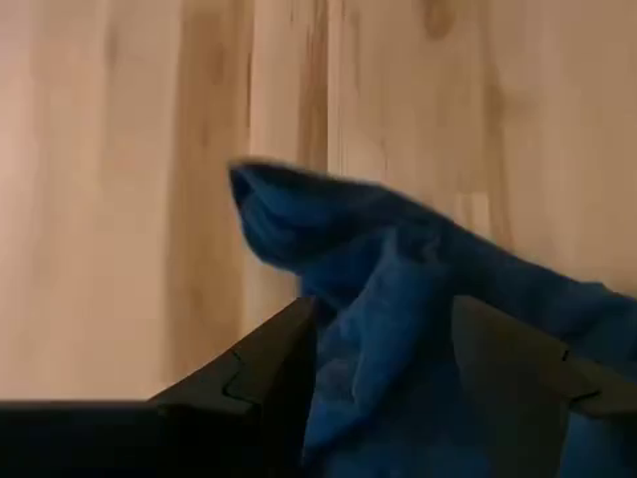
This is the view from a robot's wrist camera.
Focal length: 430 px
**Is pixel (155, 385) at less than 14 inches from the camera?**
yep

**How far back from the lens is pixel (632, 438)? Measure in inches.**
around 1.8 inches

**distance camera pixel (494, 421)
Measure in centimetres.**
around 8.0 centimetres

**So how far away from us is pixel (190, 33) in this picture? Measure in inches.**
around 10.3 inches

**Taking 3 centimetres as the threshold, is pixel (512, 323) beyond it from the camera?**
yep

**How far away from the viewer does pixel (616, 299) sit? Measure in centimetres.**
around 19.3 centimetres

